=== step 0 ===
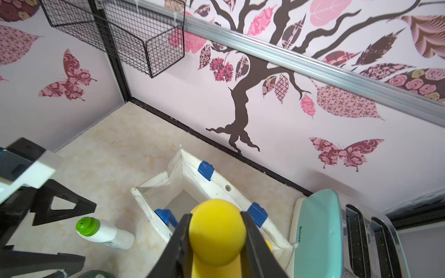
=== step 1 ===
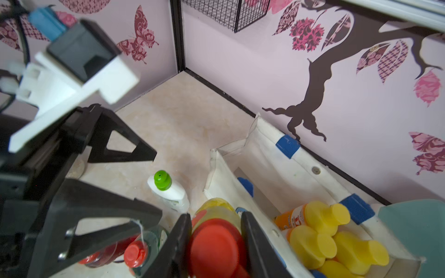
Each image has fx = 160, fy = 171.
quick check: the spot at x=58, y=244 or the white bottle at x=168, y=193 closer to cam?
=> the spot at x=58, y=244
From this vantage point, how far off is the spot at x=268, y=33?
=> approximately 48.0cm
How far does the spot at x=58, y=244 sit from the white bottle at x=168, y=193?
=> approximately 21.4cm
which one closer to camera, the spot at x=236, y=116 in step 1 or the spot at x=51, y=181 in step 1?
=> the spot at x=51, y=181 in step 1
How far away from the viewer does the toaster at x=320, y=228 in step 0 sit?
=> approximately 40.4cm
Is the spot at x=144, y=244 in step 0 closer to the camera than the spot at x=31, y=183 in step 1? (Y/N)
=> N
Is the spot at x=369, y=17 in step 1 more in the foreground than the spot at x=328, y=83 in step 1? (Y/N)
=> Y
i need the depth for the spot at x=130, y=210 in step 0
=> approximately 50.1cm
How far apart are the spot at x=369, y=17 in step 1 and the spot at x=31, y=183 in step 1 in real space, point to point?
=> approximately 57.7cm
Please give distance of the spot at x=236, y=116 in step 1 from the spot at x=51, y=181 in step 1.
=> approximately 58.0cm
